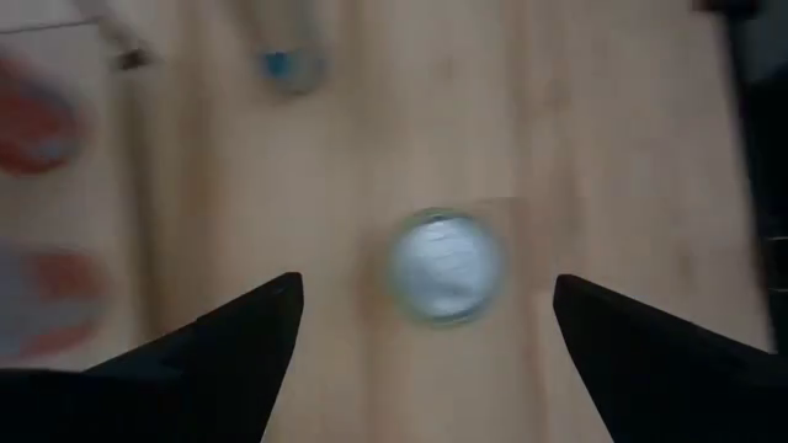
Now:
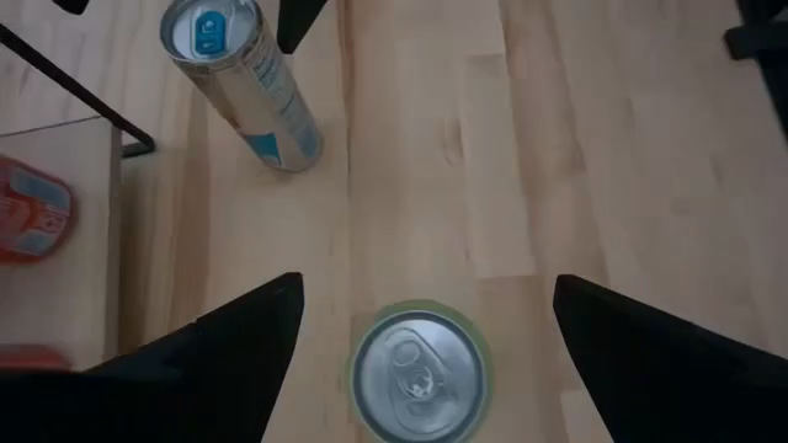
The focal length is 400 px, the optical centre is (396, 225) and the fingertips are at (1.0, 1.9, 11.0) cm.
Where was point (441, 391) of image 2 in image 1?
[460, 277]
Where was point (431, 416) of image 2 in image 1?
[452, 296]
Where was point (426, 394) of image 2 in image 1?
[448, 280]
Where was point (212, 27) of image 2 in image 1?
out of view
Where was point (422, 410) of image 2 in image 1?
[445, 291]
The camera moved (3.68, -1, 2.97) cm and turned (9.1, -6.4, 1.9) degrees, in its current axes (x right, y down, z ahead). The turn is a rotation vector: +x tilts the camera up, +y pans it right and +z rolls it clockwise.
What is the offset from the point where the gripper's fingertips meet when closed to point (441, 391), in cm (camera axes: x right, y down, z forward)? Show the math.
Same point in image 1: (460, 277)
Lens distortion: small
Corrected for the turn = (460, 277) rotated by (-9.1, 6.4, -1.9) degrees = (513, 343)
Shift in x = 513 - 441 = 72 px
Pixels from centre = 513 - 396 = 117 px
Depth = (focal length * move right - pixels from centre * move ahead) / shift = (400 * 3.68 - 117 * 2.97) / 72 = (1472 - 347.49) / 72 = 1124.51 / 72 = 15.6 cm
Right of the camera = (x - centre x) * depth / focal length = (441 - 396) * 15.6 / 400 = 1.8 cm
Down from the camera = (y - centre y) * depth / focal length = (391 - 225) * 15.6 / 400 = 6.5 cm
Offset = (right, down, depth) - fingertips = (1.8, 6.5, 15.6) - (1.0, 1.9, 11.0) = (0.8, 4.6, 4.6) cm
Between the fingers? no
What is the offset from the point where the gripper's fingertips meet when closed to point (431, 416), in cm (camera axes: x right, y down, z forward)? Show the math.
Same point in image 1: (452, 296)
Lens distortion: small
Corrected for the turn = (452, 296) rotated by (-9.1, 6.4, -1.9) degrees = (506, 364)
Shift in x = 506 - 431 = 75 px
Pixels from centre = 506 - 396 = 110 px
Depth = (focal length * move right - pixels from centre * move ahead) / shift = (400 * 3.68 - 110 * 2.97) / 75 = (1472 - 326.7) / 75 = 1145.3 / 75 = 15.3 cm
Right of the camera = (x - centre x) * depth / focal length = (431 - 396) * 15.3 / 400 = 1.3 cm
Down from the camera = (y - centre y) * depth / focal length = (416 - 225) * 15.3 / 400 = 7.3 cm
Offset = (right, down, depth) - fingertips = (1.3, 7.3, 15.3) - (1.0, 1.9, 11.0) = (0.3, 5.4, 4.3) cm
Between the fingers? no
